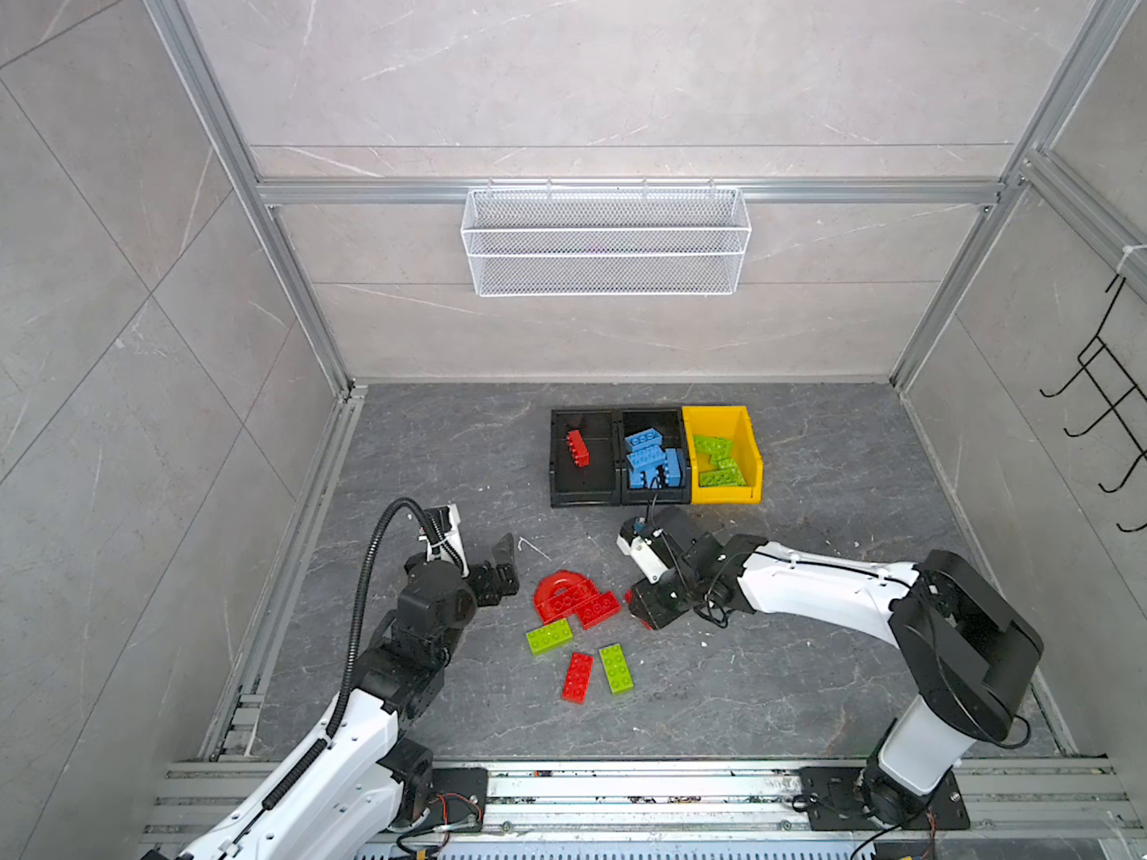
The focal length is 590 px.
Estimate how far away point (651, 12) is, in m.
0.757
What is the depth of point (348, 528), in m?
1.013
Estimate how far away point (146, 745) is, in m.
0.748
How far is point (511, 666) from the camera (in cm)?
86.1
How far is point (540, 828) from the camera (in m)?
0.742
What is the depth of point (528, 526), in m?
1.013
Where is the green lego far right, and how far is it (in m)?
(715, 450), 1.094 m
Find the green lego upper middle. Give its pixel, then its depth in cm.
(724, 473), 105.5 cm
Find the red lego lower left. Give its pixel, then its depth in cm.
(578, 676), 83.5 cm
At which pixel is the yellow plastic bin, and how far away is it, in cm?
(725, 453), 110.6 cm
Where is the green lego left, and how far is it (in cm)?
(552, 635), 87.4 cm
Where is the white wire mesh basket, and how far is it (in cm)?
(507, 252), 95.6 cm
